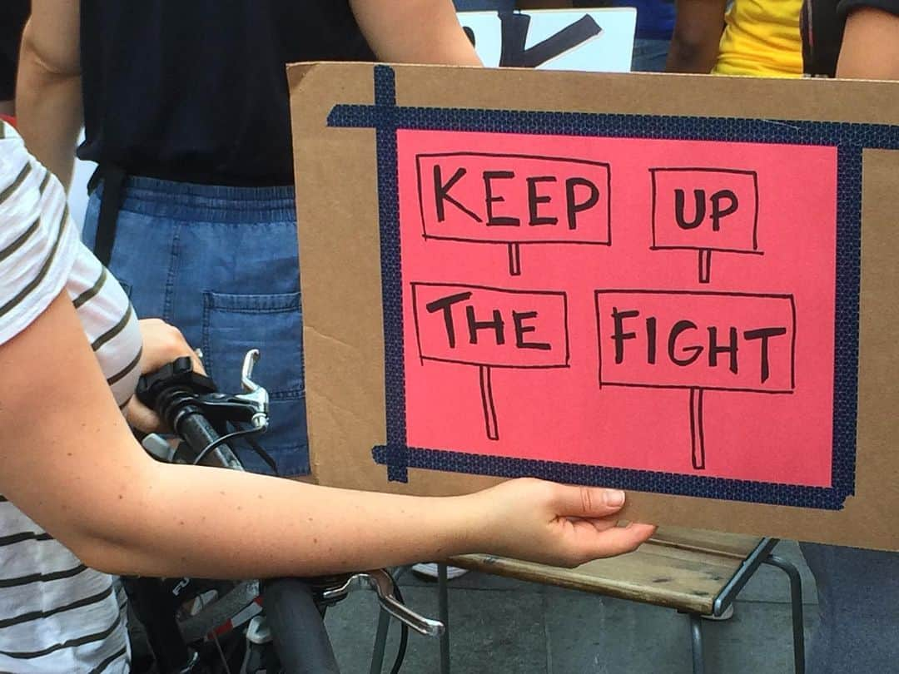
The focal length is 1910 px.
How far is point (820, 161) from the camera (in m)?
1.156
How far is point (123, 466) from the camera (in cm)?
117.0
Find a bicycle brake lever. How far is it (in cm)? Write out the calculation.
Location: (386, 600)
Endpoints: (347, 579), (442, 631)
Span in the image = √((442 - 347)² + (631 - 579)²) = 108 px
Actual span ≈ 7.0 cm
Distance = focal length × actual span / span in the image = 1910 × 7.0 / 108 = 123.8 cm
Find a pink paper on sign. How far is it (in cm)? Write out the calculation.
Location: (624, 281)
Endpoints: (404, 270), (832, 335)
Span in the image = √((832 - 404)² + (335 - 270)²) = 433 px
Actual span ≈ 27.6 cm
Distance = focal length × actual span / span in the image = 1910 × 27.6 / 433 = 121.7 cm
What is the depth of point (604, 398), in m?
1.243
